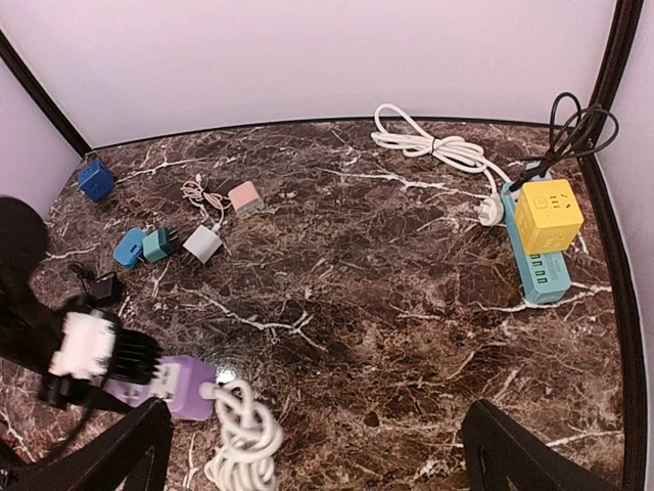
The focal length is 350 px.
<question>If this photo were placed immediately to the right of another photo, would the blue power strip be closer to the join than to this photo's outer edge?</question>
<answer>no</answer>
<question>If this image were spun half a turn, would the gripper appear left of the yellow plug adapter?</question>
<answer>no</answer>
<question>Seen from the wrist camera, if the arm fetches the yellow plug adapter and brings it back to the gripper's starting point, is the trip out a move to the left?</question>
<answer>no</answer>
